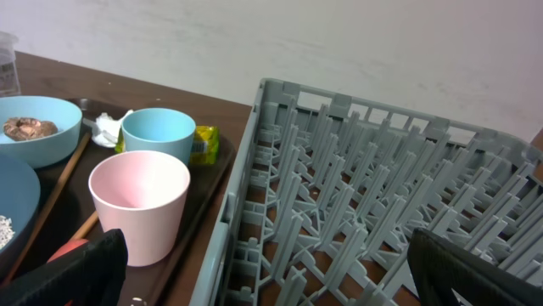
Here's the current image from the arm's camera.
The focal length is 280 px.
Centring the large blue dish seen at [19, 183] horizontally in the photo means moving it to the right.
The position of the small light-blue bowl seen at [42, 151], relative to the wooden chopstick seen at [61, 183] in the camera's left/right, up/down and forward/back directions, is 3 centimetres to the left, 3 centimetres up and 1 centimetre forward.
